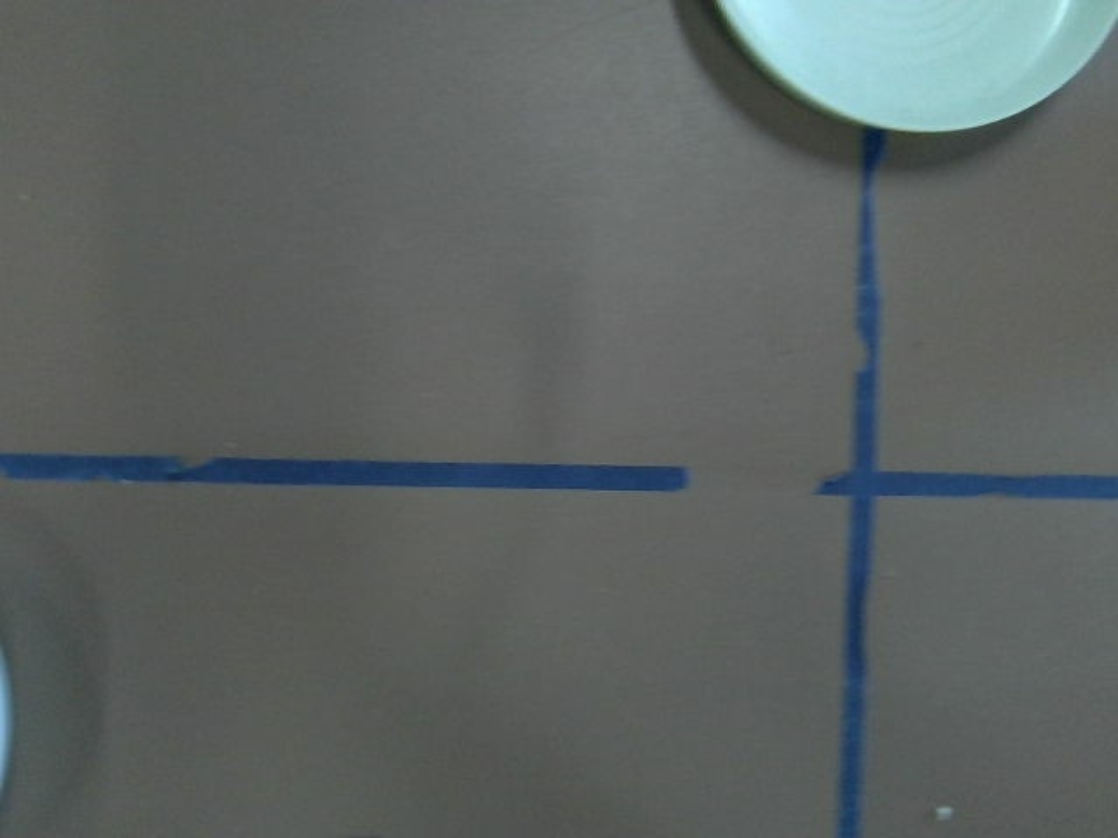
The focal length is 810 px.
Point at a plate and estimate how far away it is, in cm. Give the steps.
Position in the image: (905, 65)
Opposite edges: (762, 65), (1083, 65)
Size in pixels = 1083 − 762 = 321 px
Actual size ≈ 13.4 cm
Distance from the camera = focal length × actual size ÷ size in pixels = 810 × 13.4 ÷ 321 = 33.8 cm
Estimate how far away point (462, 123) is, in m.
0.32
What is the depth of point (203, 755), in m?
0.30
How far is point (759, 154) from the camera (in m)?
0.33
